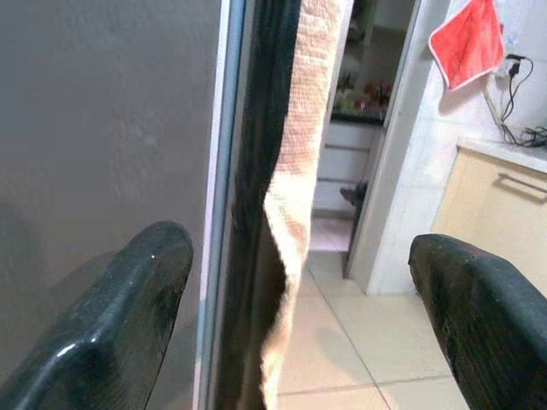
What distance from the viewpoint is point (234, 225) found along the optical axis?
0.405 feet

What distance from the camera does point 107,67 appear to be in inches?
3.87

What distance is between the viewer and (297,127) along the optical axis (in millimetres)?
114

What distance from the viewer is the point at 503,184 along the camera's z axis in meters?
1.082

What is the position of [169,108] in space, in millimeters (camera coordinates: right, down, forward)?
(-33, -30, 107)

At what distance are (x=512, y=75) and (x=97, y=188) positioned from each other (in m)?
1.349

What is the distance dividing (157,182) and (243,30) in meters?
0.055

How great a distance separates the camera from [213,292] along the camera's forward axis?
0.140 m

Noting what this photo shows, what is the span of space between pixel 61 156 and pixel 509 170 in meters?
1.243

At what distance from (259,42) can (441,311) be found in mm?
87

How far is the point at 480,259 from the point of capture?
0.073 metres

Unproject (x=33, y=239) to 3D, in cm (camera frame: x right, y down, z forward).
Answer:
(-8.1, 1.1, 11.5)

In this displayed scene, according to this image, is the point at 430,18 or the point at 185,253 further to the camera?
the point at 430,18

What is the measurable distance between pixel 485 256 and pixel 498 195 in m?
1.224

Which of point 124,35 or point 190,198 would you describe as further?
point 190,198

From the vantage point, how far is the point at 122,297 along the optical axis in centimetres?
6.3

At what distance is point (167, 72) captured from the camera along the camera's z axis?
0.102 meters

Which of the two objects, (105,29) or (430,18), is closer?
(105,29)

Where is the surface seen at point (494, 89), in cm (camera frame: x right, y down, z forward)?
(72.0, -38.5, 113.6)

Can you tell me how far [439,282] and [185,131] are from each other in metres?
0.085

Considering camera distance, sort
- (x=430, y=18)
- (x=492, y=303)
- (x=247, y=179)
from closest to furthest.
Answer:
(x=492, y=303) < (x=247, y=179) < (x=430, y=18)

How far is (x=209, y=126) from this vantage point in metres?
0.112

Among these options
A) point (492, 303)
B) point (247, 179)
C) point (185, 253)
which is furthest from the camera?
point (247, 179)
